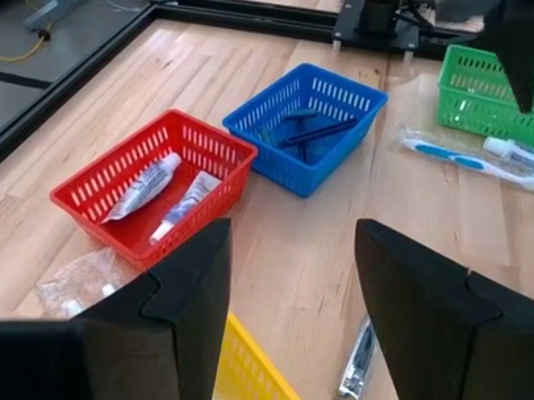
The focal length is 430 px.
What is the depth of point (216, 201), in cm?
37.3
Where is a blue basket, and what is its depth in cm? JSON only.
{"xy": [311, 88], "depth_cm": 50.6}
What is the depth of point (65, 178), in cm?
43.7
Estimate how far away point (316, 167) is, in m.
0.377
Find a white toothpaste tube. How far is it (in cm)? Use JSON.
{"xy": [153, 180], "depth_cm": 40.4}
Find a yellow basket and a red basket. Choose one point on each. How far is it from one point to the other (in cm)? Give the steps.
Yellow basket: at (249, 379), depth: about 26.2 cm
Red basket: at (215, 151), depth: about 41.9 cm
Gap across the image: about 15.1 cm
Depth gap = 41.9 - 26.2 = 15.7 cm
Straight-line distance = sqrt(gap across the image^2 + depth gap^2) = sqrt(15.1^2 + 15.7^2) = 21.8 cm
